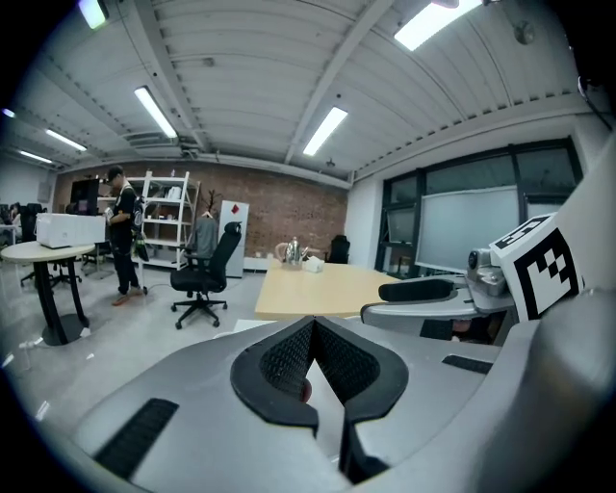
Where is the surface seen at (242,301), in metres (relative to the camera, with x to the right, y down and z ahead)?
(-0.988, 0.804, 1.846)

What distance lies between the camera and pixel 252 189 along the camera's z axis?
3160 millimetres

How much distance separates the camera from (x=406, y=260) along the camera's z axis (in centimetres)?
262.1

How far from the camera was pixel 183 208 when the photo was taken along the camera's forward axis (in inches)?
99.43

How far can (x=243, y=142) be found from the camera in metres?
2.555

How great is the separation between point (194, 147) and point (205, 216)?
1604mm

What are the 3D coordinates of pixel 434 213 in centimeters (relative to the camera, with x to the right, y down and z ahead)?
(208.6, -53.6, 205.1)

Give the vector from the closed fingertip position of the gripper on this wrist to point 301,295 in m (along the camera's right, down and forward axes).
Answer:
(-0.055, 0.163, 0.493)

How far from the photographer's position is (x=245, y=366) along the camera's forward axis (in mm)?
60

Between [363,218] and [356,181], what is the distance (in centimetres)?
111.4

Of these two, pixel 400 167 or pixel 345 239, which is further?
pixel 345 239

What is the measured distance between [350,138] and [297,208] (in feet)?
6.515

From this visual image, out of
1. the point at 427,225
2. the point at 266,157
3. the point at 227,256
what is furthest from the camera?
the point at 266,157

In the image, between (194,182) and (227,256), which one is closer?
(227,256)

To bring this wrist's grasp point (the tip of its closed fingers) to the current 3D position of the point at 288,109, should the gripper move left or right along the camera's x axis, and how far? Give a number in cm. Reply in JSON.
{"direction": "left", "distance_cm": 37.3}

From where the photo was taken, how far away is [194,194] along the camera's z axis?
8.759 feet

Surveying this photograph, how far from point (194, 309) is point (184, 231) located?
6.837 ft

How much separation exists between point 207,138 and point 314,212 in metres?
3.055

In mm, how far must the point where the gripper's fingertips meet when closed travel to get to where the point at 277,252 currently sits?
990

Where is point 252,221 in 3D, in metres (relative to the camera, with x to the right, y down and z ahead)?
(-1.402, -0.526, 3.238)

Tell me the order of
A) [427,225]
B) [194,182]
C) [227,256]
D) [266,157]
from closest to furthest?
[227,256] → [427,225] → [194,182] → [266,157]

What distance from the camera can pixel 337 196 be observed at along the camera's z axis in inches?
155.31

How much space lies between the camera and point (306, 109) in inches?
60.70

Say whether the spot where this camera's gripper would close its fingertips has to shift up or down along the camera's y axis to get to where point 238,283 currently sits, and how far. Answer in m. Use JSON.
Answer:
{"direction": "down", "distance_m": 0.671}

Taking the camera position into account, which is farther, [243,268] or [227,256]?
[243,268]

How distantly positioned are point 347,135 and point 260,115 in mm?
1510

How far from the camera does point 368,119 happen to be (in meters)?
1.718
